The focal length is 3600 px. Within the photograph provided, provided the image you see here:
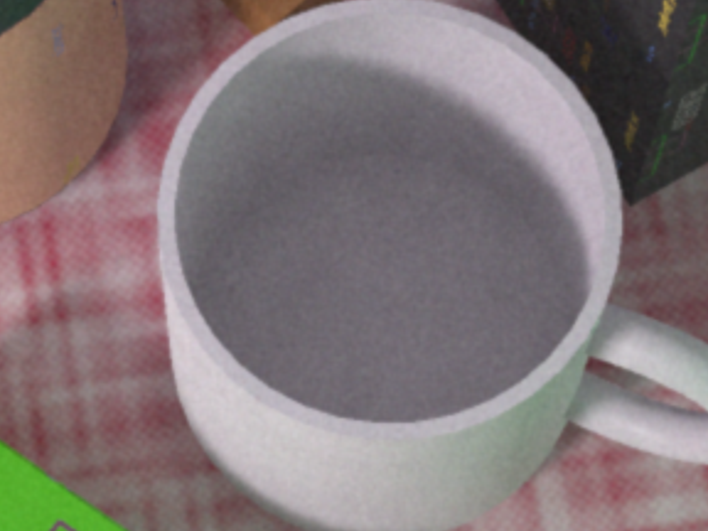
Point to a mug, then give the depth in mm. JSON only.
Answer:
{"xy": [411, 276], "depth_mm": 717}

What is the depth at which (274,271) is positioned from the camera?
2.352 feet

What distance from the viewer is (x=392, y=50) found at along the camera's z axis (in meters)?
0.665

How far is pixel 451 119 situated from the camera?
69.5 centimetres

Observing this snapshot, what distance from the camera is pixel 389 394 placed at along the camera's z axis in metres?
0.711

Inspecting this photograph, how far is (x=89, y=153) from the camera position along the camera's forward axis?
71.8cm

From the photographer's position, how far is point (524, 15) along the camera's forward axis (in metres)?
0.723
